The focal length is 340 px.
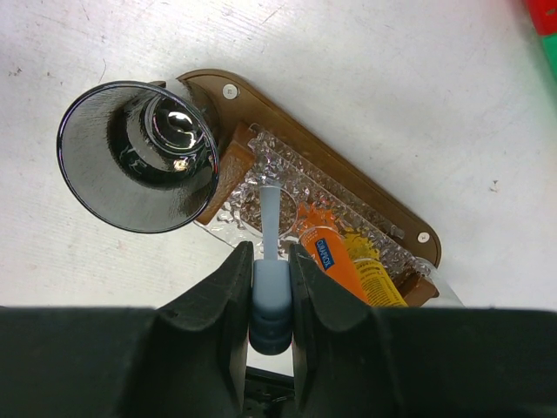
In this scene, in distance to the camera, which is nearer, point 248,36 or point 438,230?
point 248,36

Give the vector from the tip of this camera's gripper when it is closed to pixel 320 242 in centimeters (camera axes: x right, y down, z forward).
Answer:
(3.3, 0.5, 8.8)

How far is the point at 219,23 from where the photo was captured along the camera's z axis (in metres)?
0.271

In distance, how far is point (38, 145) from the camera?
12.14 inches

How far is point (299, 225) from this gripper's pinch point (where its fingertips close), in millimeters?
99

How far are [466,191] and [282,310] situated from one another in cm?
29.5

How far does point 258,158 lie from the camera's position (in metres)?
0.220

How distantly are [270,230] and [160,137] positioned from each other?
142mm

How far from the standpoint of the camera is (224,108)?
0.895 feet

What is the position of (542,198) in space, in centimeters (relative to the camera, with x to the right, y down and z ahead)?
(27.2, -0.9, 34.6)

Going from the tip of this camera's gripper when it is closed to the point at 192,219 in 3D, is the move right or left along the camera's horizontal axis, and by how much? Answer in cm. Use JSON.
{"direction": "left", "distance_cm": 4.3}

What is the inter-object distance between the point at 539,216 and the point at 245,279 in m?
0.380

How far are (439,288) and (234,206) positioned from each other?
0.188 meters

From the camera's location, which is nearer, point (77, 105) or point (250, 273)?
point (250, 273)

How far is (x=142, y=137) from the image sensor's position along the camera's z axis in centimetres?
25.5

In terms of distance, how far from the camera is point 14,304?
15.15 inches

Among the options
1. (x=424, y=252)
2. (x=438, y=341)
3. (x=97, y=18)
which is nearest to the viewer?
(x=438, y=341)

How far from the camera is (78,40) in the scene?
27.3 cm

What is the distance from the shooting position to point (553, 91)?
30.1cm

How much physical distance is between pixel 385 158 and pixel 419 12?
12.2cm

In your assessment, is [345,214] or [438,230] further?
[438,230]

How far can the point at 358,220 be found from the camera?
245 mm

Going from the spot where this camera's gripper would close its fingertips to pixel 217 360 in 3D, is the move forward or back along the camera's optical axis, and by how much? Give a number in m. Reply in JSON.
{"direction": "back", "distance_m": 0.099}

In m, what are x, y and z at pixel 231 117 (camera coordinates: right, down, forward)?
(-0.036, -0.073, 0.276)

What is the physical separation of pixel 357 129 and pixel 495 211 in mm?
175

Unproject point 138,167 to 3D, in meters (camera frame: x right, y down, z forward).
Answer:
(-0.094, -0.027, 0.233)

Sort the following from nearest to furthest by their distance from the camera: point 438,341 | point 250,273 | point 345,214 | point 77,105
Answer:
point 438,341 → point 250,273 → point 77,105 → point 345,214
